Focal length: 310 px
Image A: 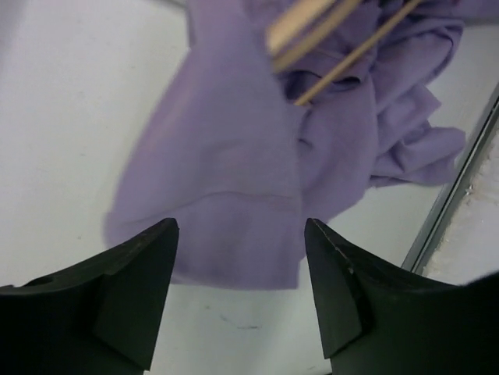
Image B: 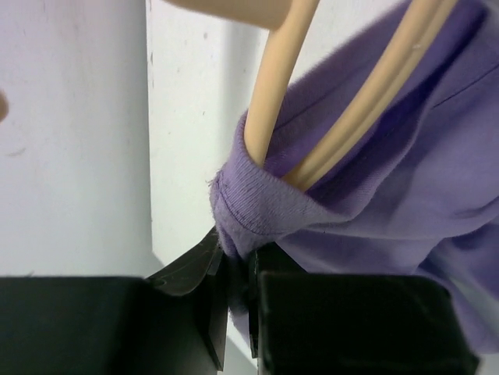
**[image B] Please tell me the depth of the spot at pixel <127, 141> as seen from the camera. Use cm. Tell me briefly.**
Roughly 59.2cm.

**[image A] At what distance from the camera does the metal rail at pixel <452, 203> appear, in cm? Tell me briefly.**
I'd say 30.3cm.

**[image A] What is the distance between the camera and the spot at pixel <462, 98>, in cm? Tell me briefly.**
28.7cm or so.

